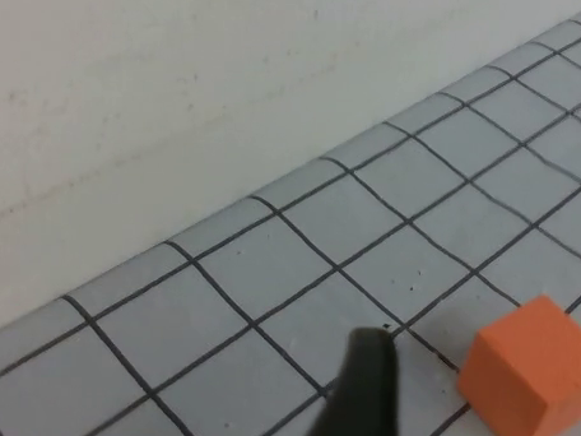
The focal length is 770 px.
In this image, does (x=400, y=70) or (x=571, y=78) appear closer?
(x=400, y=70)

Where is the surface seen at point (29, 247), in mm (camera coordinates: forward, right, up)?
(352, -115, -13)

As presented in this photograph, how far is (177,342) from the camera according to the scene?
1.188 ft

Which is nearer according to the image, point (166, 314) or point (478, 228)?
point (166, 314)

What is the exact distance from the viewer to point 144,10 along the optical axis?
12.61 inches

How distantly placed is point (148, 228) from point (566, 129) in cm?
29.8

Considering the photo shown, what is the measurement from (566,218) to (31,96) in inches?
11.97

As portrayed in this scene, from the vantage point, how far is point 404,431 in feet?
0.278

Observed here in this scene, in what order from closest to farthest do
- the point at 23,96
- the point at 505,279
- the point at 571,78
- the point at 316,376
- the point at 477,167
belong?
1. the point at 23,96
2. the point at 316,376
3. the point at 505,279
4. the point at 477,167
5. the point at 571,78

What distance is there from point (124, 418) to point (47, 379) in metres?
0.038

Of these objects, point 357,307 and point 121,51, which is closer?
point 121,51

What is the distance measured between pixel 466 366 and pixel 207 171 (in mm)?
164

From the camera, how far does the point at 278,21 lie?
0.378 m

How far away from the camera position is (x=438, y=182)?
46.9cm

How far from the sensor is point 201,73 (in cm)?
36.4

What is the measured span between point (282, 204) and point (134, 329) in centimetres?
11.7

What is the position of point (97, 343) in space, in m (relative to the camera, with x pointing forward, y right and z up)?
(0.356, -0.086, -0.056)

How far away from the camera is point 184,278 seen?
15.39 inches

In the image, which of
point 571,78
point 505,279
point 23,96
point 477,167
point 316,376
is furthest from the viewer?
point 571,78

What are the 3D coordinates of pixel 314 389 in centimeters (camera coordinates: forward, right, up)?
(34.9, 1.1, -7.7)

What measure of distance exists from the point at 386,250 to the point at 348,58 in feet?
0.369

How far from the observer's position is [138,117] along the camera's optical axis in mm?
352

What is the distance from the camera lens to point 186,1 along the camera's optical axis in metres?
0.333
